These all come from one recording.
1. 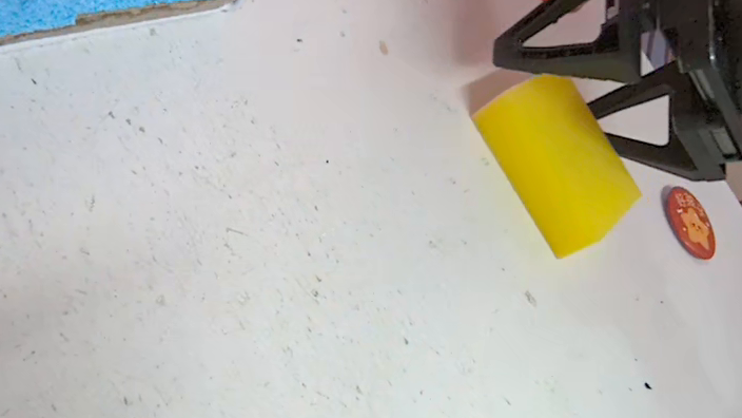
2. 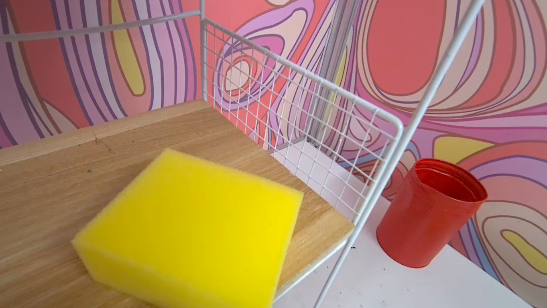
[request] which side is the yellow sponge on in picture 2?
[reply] Left.
